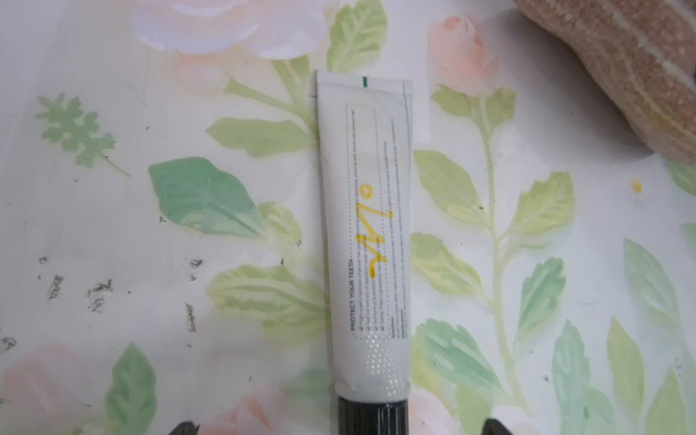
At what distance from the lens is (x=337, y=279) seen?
0.14m

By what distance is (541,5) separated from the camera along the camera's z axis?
175 mm

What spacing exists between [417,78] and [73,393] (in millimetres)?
199

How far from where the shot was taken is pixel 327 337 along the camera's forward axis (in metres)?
0.15

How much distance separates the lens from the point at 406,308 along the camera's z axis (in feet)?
0.48

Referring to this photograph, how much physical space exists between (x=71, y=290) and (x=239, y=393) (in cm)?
7.5

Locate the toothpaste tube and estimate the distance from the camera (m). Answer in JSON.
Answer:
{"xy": [368, 158], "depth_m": 0.164}

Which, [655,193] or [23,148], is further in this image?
[655,193]

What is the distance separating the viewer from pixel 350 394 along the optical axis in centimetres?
13.0

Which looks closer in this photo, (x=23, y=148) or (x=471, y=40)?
(x=23, y=148)

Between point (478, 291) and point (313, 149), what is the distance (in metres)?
0.10

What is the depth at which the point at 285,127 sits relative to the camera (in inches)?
6.54

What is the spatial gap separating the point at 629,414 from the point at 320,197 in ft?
0.60

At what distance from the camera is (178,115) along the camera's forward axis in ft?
0.52

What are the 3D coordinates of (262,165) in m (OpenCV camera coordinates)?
(-0.038, -0.022, 0.160)

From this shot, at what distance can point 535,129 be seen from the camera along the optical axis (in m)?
0.20

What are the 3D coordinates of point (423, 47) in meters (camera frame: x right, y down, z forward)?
(0.040, -0.083, 0.193)

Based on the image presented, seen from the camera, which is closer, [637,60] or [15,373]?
[15,373]
